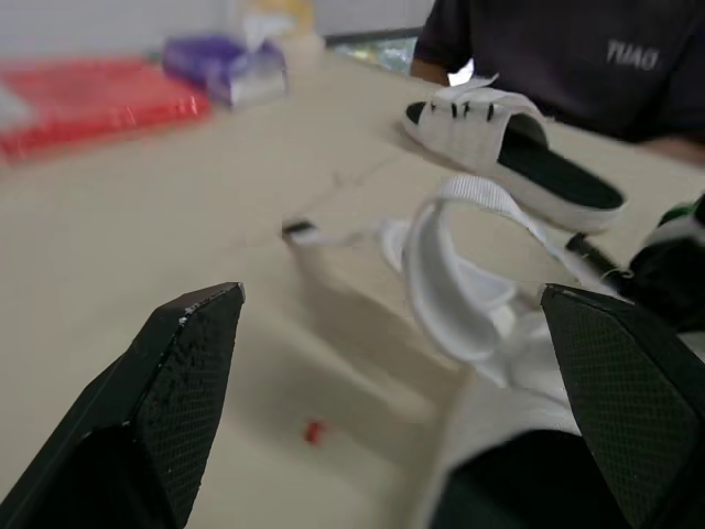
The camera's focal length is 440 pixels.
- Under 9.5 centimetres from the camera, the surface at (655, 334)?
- yes
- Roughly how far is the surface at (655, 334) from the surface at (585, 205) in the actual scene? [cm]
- 35.5 centimetres
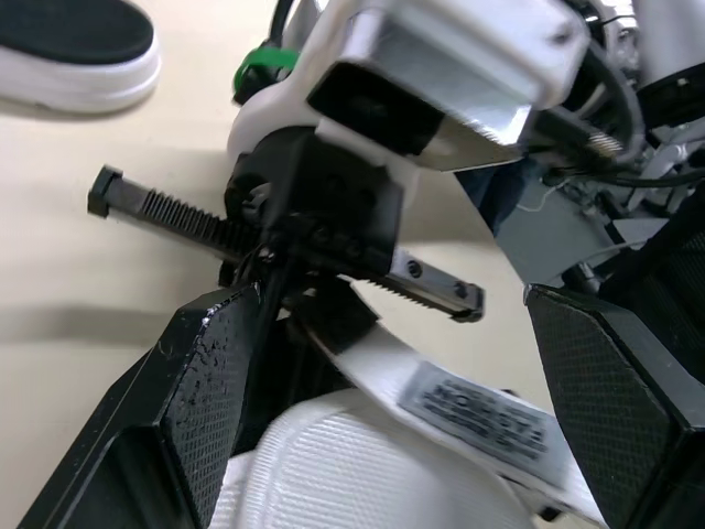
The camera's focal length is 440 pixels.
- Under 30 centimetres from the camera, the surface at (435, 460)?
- yes
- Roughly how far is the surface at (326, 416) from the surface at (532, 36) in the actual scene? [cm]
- 9.5 centimetres
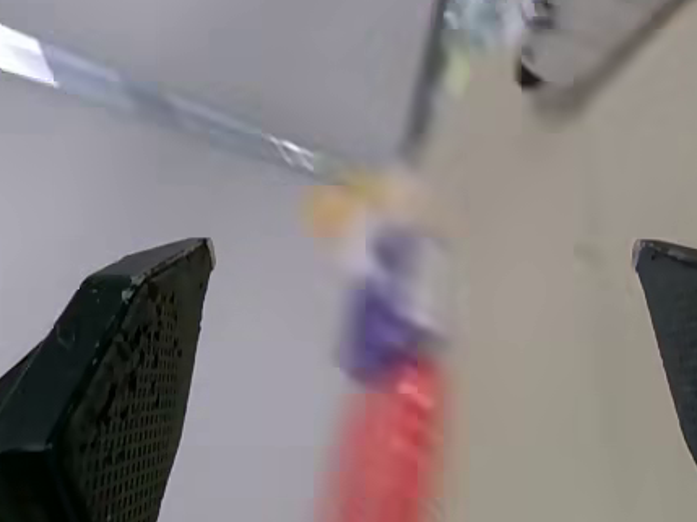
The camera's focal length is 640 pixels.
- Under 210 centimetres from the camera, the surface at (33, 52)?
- yes
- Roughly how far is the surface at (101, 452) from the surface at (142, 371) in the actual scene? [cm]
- 1.1 centimetres
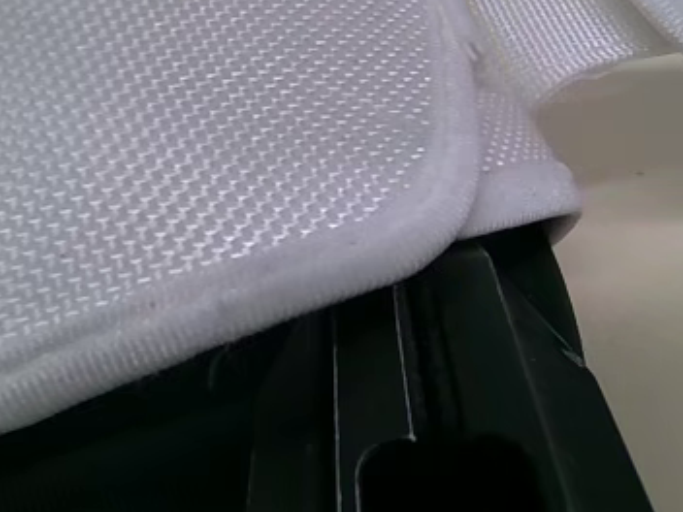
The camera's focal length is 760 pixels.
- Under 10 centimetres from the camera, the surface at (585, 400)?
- yes
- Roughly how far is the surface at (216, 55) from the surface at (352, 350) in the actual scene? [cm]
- 3.9 centimetres
